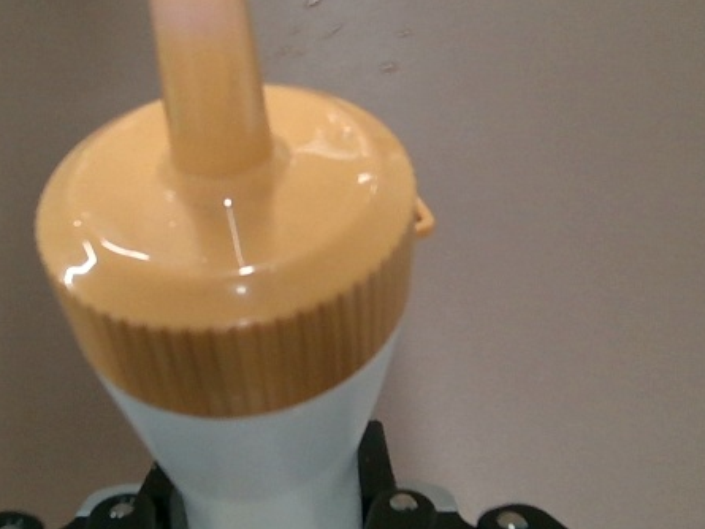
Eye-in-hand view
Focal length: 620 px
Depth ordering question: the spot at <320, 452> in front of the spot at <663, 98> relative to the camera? Yes
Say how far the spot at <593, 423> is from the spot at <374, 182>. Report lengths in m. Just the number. 0.312
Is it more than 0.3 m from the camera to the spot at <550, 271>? Yes
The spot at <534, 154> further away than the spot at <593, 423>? Yes
